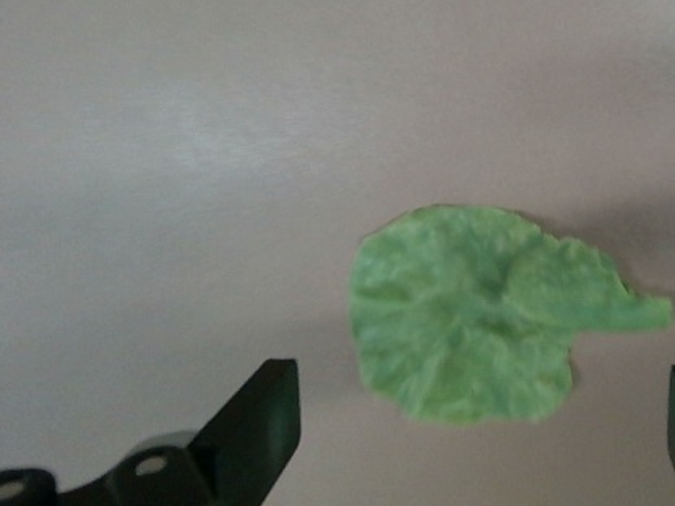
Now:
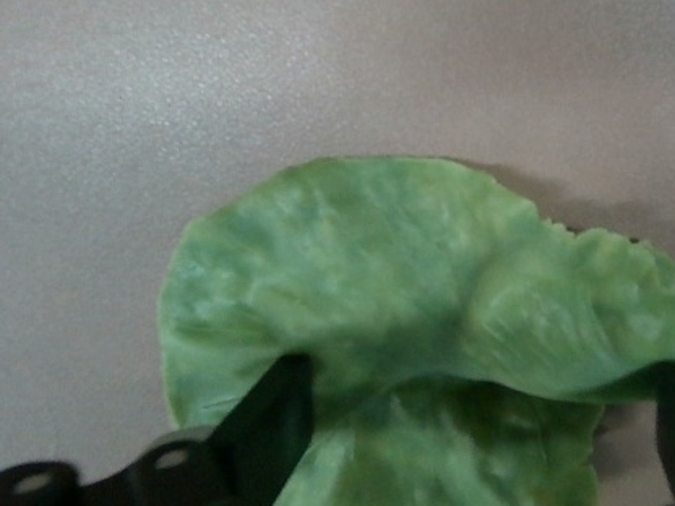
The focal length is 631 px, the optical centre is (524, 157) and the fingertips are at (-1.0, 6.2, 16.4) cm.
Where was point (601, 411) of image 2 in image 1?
[573, 332]
